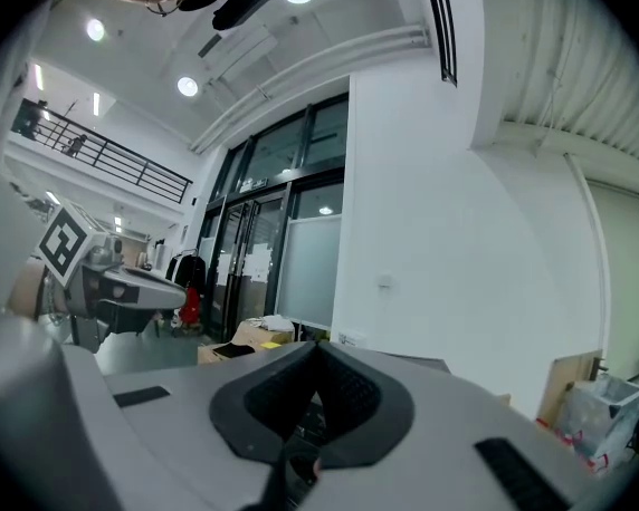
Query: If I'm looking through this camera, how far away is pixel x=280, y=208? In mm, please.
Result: 2161 millimeters
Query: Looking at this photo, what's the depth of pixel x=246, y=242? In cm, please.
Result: 235 centimeters
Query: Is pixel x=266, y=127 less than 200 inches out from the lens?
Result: yes
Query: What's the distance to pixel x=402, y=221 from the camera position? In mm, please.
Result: 1165 millimeters
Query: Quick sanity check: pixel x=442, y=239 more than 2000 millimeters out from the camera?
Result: no
